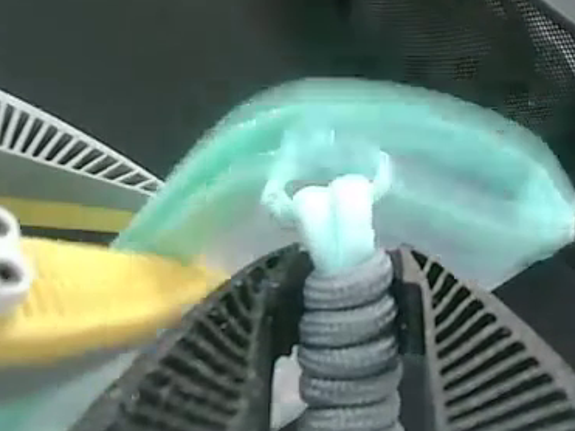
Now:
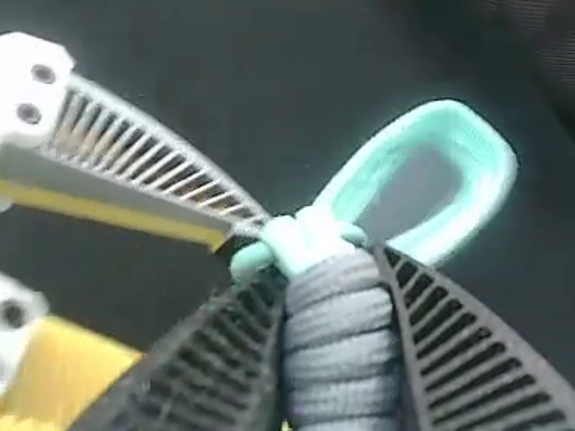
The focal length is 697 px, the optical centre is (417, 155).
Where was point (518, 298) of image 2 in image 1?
hidden
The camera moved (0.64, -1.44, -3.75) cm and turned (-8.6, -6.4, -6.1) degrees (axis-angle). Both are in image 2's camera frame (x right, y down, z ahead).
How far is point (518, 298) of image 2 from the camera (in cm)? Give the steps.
In image 1: hidden, so can't triangulate
Depth ~ 45.2 cm
